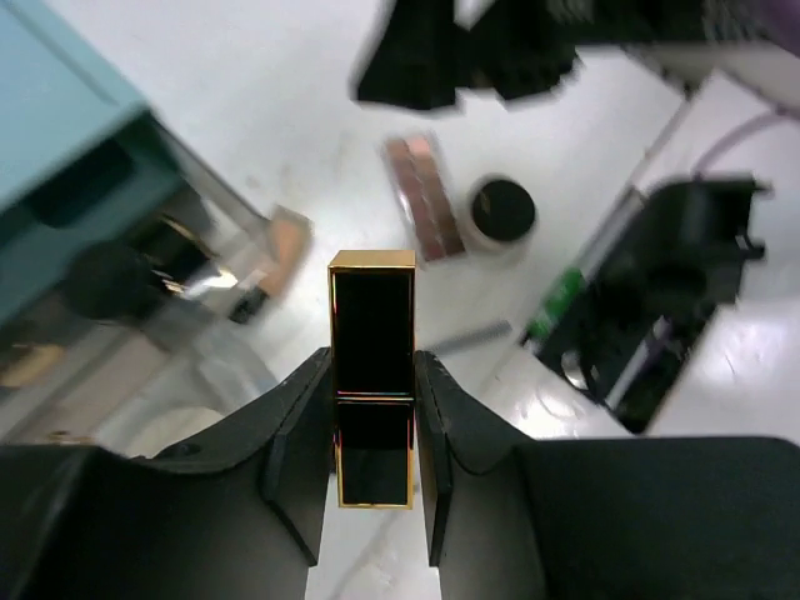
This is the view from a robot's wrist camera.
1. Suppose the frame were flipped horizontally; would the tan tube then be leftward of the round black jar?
no
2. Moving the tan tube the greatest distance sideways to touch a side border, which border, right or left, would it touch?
right
